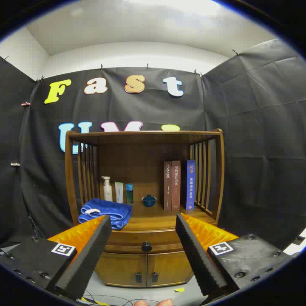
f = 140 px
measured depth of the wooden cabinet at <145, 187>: 75.9 cm
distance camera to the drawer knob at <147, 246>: 35.9 cm
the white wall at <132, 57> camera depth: 129.0 cm
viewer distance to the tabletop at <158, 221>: 48.7 cm
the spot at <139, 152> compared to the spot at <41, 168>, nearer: the spot at <139, 152>
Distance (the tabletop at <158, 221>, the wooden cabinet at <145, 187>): 29.4 cm
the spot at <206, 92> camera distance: 128.6 cm
